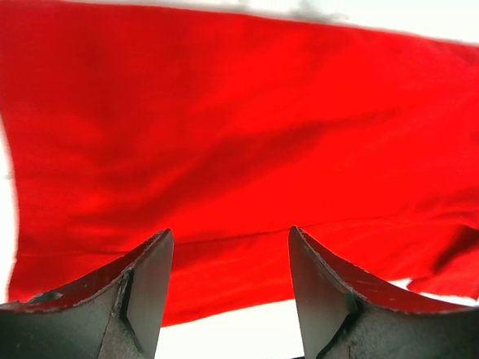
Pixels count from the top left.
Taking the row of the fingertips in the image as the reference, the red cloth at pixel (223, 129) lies above it.
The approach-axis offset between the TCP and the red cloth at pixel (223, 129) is 6 cm.
